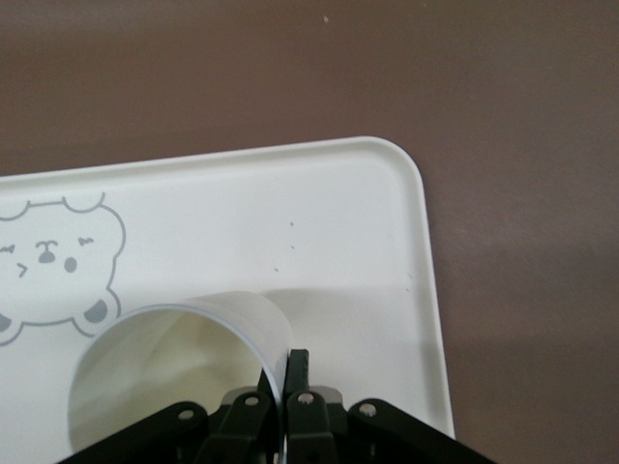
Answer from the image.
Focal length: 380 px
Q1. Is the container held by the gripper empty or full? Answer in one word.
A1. Empty

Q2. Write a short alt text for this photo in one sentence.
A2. A black robotic gripper holds the rim of a white cup over a white tray with a cartoon bear on it, set on a brown surface.

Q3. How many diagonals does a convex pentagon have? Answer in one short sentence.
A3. A convex pentagon has five diagonals.

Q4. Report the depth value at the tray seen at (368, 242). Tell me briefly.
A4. In camera coordinates, the tray seen at (368, 242) has a depth of 0.226 meters.

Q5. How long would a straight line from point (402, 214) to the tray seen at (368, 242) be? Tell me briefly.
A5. A straight line from point (402, 214) to the tray seen at (368, 242) would be 0.027 meters long.

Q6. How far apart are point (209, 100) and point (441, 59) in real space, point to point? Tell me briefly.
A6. distance from point (209, 100) to point (441, 59) is roughly 0.153 meters

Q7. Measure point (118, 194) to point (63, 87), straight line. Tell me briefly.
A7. Going straight from point (118, 194) to point (63, 87) covers 0.087 meters.

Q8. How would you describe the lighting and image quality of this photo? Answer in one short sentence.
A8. The lighting is soft and rather dim, and the image looks slightly soft and grainy.

